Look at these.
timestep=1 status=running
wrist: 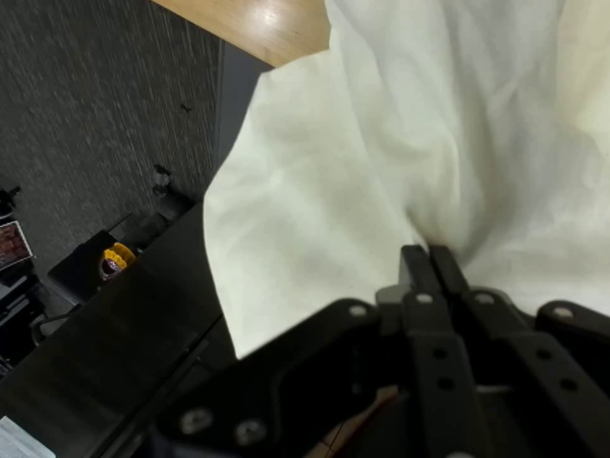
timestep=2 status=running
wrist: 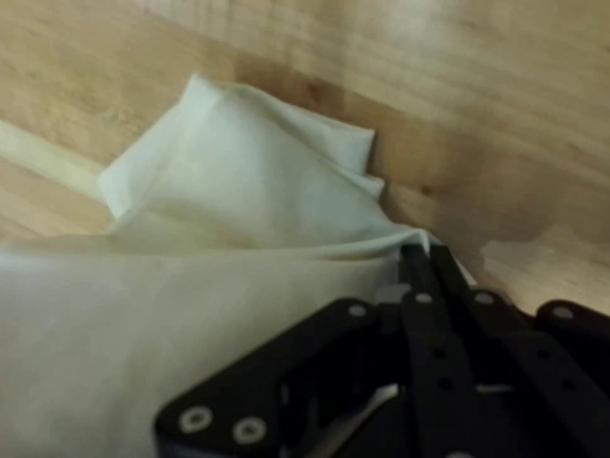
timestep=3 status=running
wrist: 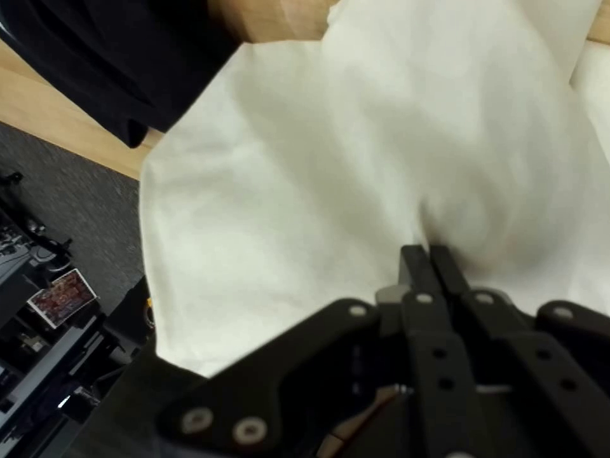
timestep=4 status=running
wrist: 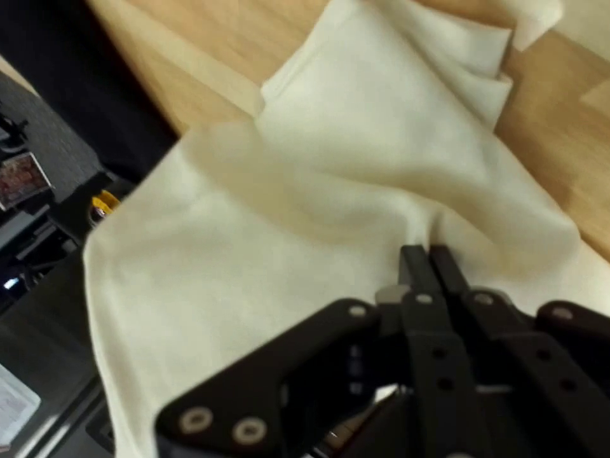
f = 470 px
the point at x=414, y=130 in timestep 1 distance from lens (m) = 0.2
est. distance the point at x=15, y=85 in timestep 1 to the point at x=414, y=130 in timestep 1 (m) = 3.6
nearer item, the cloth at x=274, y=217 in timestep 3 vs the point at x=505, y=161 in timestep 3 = point at x=505, y=161 in timestep 3
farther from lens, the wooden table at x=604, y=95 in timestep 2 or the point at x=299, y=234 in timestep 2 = point at x=299, y=234 in timestep 2
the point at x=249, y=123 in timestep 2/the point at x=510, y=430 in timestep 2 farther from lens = point at x=249, y=123 in timestep 2
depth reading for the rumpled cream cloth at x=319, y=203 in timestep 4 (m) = 0.2
